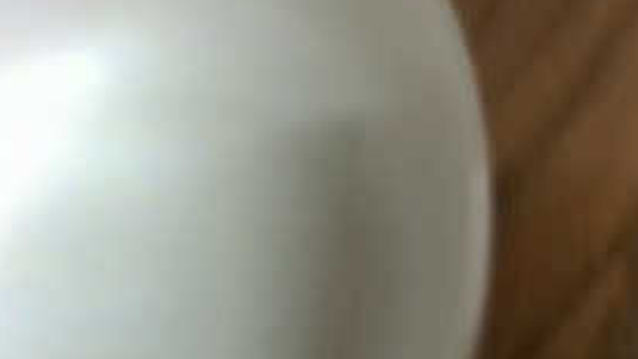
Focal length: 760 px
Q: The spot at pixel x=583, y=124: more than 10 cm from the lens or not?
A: yes
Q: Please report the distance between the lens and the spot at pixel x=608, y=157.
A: ~15.3 cm
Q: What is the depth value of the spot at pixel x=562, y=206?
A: ~15.3 cm
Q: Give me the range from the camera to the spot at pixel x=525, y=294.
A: ~15.0 cm
